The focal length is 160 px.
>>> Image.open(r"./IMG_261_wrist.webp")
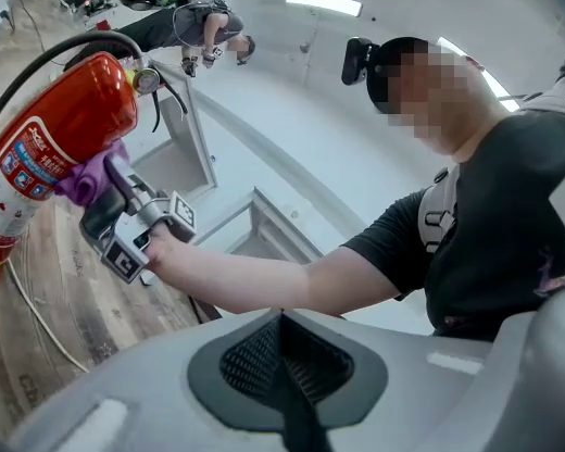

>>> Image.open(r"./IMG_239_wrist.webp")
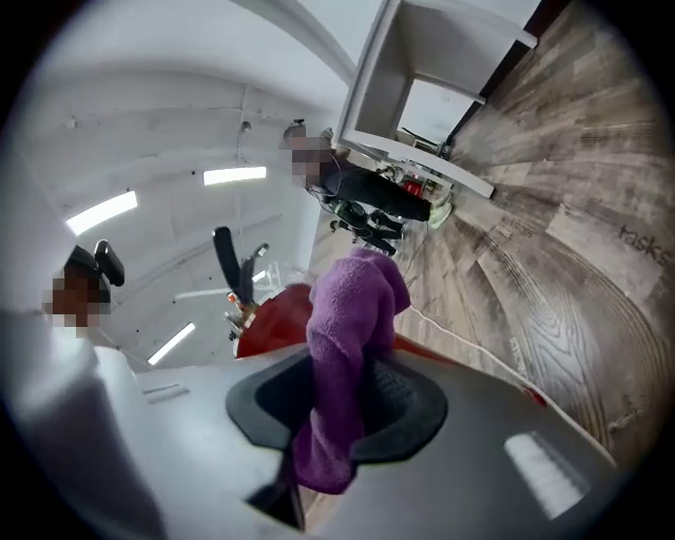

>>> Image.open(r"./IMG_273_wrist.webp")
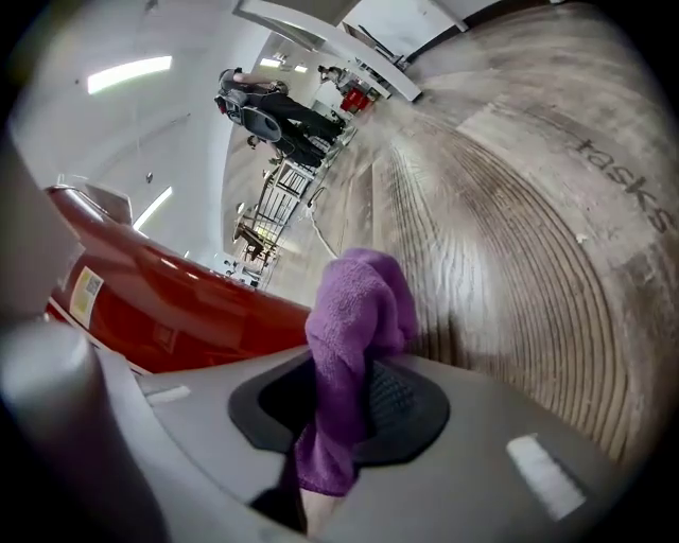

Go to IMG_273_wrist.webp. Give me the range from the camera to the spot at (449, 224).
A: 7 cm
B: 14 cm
B
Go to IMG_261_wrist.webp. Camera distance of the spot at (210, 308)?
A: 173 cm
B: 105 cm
B
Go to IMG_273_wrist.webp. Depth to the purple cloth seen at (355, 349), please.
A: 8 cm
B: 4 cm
A
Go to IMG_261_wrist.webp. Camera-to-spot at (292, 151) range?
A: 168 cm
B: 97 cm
A
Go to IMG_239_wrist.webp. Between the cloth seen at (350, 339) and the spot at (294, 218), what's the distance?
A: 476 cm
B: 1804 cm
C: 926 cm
A
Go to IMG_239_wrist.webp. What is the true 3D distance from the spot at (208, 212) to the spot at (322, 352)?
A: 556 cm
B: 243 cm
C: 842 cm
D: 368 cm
D
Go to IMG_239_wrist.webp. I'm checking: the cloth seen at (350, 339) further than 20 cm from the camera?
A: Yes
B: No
B
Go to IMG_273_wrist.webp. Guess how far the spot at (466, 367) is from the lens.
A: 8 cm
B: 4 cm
A
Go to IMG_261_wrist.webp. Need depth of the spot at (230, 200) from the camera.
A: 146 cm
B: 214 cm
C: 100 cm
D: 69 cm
A
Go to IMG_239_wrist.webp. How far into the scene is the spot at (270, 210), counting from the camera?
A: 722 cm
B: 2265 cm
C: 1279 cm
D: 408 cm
D
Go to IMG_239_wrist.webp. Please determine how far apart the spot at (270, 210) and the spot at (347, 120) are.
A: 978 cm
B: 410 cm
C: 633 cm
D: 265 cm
B
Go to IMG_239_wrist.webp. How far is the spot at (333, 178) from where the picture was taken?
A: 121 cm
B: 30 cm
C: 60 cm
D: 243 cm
A
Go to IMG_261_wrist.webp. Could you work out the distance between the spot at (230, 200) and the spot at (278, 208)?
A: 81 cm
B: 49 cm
A
